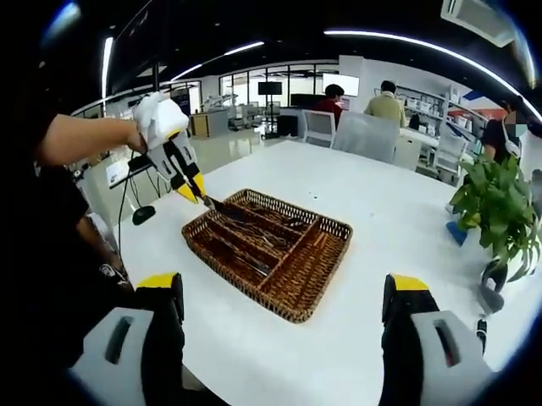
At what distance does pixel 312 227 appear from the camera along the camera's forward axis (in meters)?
0.415

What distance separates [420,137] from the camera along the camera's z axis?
209.7cm

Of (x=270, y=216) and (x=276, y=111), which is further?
(x=276, y=111)

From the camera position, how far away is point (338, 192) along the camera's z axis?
2.079ft

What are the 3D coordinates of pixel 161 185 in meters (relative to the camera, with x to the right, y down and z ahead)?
(-1.909, -0.195, 2.404)

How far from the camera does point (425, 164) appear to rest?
2.607 m

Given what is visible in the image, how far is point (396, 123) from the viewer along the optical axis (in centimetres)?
89.2

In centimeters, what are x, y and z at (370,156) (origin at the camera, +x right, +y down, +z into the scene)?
(58.0, -26.9, 102.6)

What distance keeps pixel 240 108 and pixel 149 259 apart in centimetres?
593.4

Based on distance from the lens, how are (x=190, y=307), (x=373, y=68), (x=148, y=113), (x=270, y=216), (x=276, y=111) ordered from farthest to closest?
(x=276, y=111)
(x=373, y=68)
(x=270, y=216)
(x=190, y=307)
(x=148, y=113)

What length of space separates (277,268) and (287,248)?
0.094 metres

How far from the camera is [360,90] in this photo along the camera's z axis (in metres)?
4.005

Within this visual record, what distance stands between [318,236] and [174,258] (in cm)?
37.2

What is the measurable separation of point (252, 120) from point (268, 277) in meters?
5.960

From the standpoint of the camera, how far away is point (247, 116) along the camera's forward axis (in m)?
5.454

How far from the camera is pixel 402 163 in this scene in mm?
2240

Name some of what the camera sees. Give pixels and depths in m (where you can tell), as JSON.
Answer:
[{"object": "basket", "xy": [289, 315], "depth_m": 0.253}, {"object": "knife", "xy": [230, 209]}]

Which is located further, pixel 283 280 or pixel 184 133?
pixel 283 280
